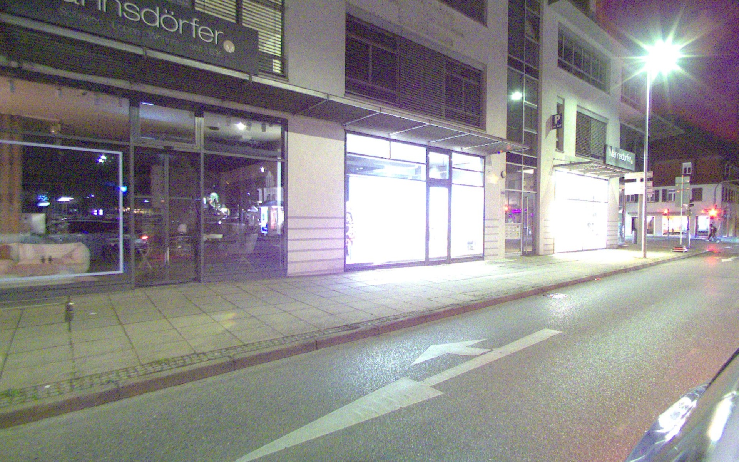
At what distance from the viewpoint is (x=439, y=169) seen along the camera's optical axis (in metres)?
16.2

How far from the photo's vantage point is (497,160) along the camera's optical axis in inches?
543

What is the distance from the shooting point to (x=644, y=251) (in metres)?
18.3

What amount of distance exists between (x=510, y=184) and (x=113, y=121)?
48.5 feet

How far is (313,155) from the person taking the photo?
9.09 meters

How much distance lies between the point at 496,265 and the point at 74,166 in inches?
681

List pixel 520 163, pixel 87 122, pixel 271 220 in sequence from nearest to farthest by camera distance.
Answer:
1. pixel 87 122
2. pixel 271 220
3. pixel 520 163

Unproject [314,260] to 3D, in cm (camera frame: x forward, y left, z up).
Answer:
(913, 119, -77)

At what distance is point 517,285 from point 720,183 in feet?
155

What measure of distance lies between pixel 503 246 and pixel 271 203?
8.49m

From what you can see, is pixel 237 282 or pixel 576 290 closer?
pixel 237 282

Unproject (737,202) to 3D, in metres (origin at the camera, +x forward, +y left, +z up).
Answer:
(43.89, -42.88, 2.68)

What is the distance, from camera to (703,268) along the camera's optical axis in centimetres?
1281

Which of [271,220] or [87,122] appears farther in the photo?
[271,220]

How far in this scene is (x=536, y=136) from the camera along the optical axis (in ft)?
52.4

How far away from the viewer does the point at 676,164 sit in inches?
1717

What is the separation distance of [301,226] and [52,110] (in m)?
5.69

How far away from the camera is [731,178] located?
125 ft

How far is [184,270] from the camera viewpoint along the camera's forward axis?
9075 millimetres

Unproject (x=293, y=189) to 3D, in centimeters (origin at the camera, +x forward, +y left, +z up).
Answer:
(877, 164, 83)

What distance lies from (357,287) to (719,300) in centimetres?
709

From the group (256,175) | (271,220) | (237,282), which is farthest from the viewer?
(256,175)
